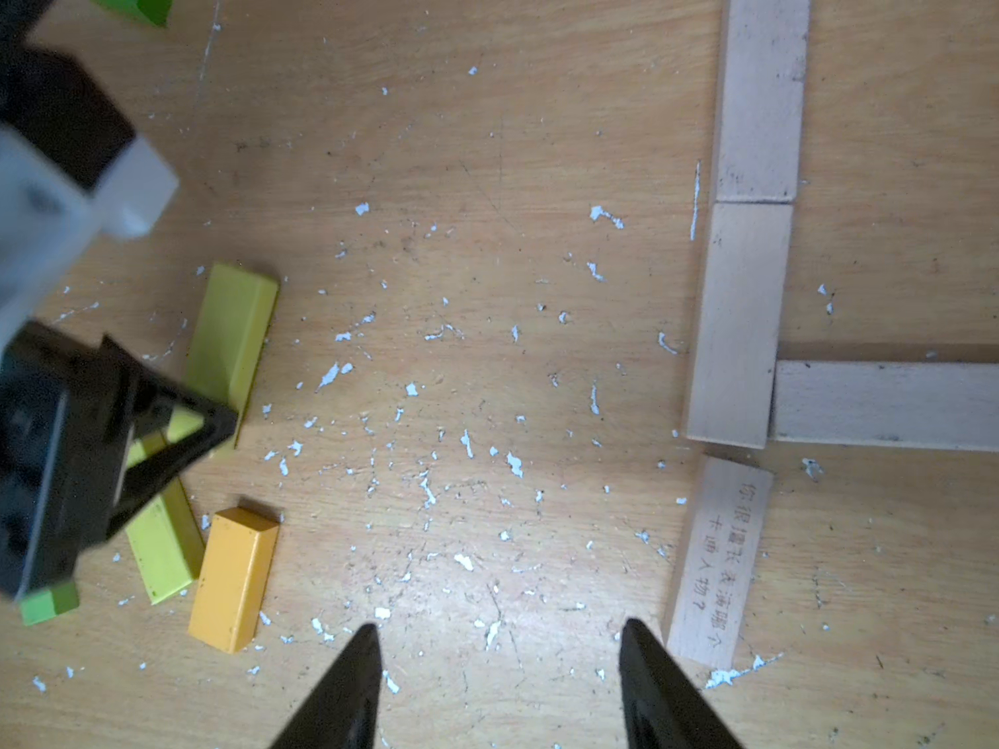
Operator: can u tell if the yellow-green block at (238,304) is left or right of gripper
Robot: left
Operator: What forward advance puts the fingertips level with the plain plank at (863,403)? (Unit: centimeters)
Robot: approximately 8.2cm
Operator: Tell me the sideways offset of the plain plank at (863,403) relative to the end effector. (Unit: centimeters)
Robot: right: 13.7cm
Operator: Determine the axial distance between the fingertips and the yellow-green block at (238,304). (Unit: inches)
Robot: approximately 6.1in
